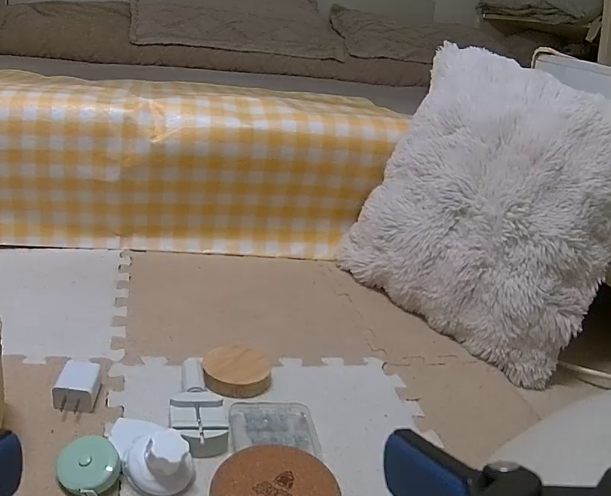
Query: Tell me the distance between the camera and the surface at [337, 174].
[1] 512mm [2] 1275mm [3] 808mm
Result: [3] 808mm
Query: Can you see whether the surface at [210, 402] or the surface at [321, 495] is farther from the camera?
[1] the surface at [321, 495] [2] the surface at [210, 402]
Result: [2] the surface at [210, 402]
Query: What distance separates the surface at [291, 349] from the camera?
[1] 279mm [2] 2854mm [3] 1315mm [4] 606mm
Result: [4] 606mm
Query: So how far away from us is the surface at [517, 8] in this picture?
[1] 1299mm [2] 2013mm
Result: [2] 2013mm
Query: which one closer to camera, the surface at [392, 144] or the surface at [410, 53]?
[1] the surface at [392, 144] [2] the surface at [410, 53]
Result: [1] the surface at [392, 144]
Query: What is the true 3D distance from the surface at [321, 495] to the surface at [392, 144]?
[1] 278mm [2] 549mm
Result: [2] 549mm
